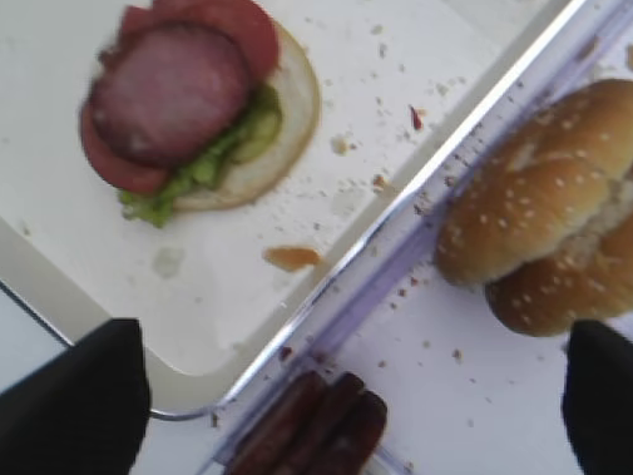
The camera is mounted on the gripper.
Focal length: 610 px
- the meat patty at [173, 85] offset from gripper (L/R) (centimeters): left by 7
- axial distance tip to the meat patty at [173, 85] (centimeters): 12
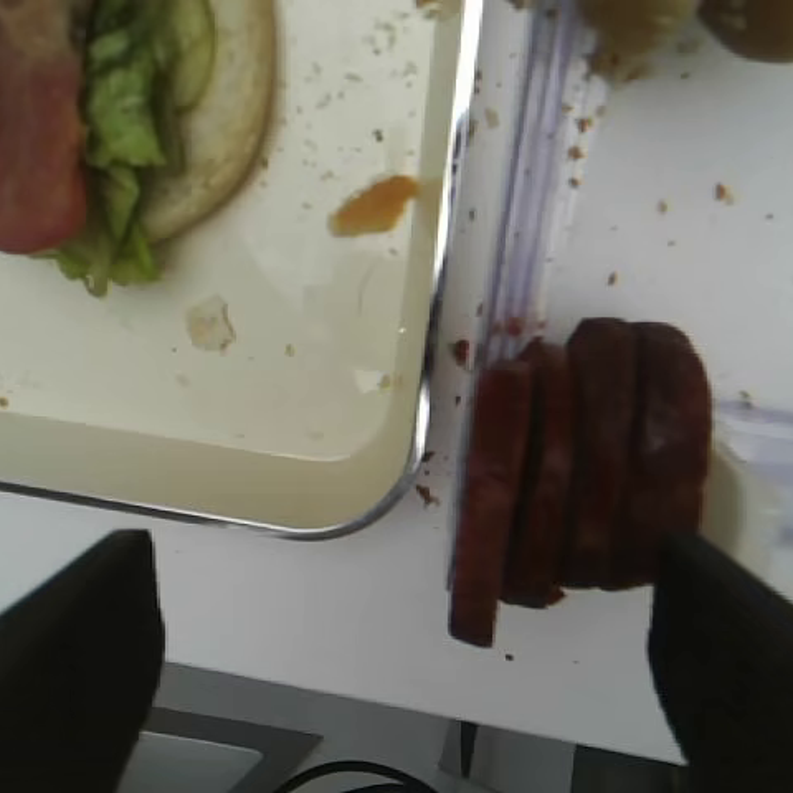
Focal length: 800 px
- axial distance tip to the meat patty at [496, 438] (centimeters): 3
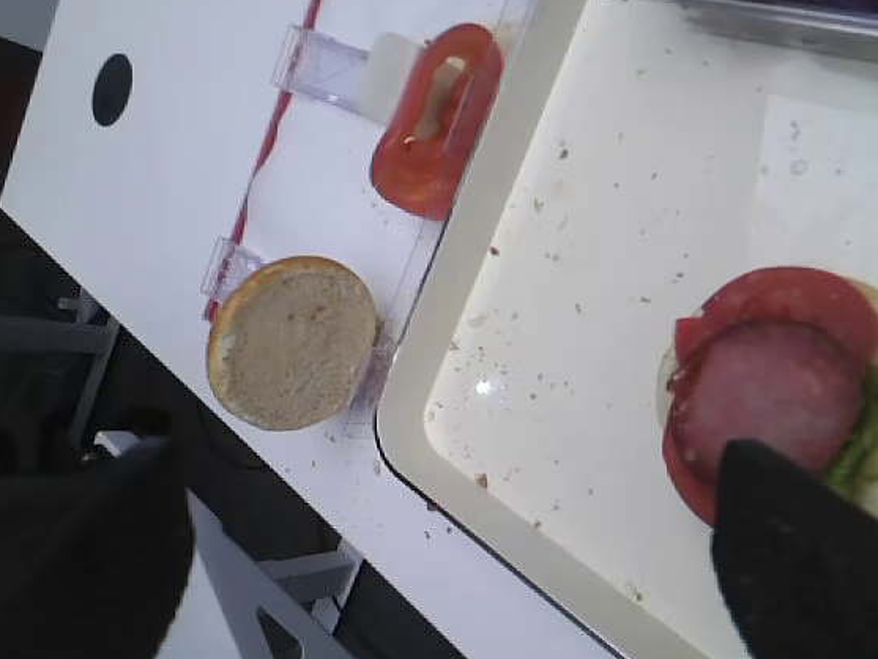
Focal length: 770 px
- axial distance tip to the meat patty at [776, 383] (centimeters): 11
